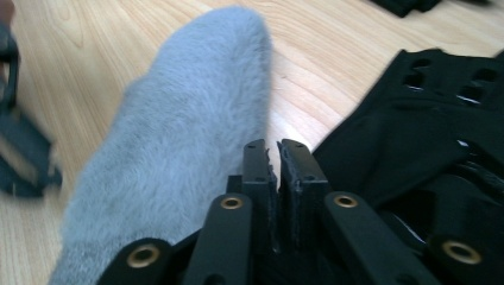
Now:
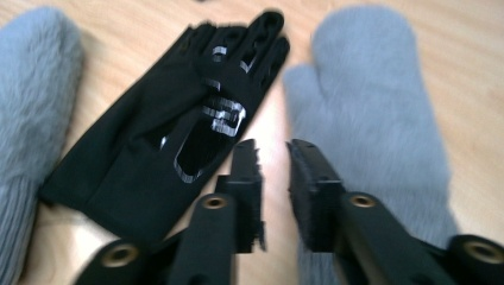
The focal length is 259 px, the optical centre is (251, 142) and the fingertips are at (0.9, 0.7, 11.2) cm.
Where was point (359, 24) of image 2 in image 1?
out of view
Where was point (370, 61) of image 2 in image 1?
out of view
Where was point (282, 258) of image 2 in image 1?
out of view
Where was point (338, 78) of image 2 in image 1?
out of view
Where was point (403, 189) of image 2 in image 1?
out of view
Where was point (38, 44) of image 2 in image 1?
[243, 52]
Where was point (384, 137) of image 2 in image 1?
out of view
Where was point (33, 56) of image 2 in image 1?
[239, 66]
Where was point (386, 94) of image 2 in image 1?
out of view
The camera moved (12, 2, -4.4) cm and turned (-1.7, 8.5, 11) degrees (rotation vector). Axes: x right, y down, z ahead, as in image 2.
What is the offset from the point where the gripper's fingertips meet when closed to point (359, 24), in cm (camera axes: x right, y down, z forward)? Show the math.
Same point in image 1: out of view, so can't triangulate
Estimated depth ~ 20.8 cm
Right of the camera = (x - centre x) * depth / focal length = (359 - 251) * 20.8 / 259 = 8.7 cm
Down from the camera = (y - centre y) * depth / focal length = (24 - 142) * 20.8 / 259 = -9.5 cm
From the fingertips = (right, down, depth) - fingertips = (8.7, -9.5, 20.8) - (0.9, 0.7, 11.2) = (7.8, -10.2, 9.6) cm
Between the fingers? no
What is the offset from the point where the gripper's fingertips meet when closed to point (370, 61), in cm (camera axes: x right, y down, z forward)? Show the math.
Same point in image 1: out of view, so can't triangulate
Estimated depth ~ 19.5 cm
Right of the camera = (x - centre x) * depth / focal length = (370 - 251) * 19.5 / 259 = 9.0 cm
Down from the camera = (y - centre y) * depth / focal length = (61 - 142) * 19.5 / 259 = -6.1 cm
From the fingertips = (right, down, depth) - fingertips = (9.0, -6.1, 19.5) - (0.9, 0.7, 11.2) = (8.1, -6.8, 8.3) cm
Between the fingers? no
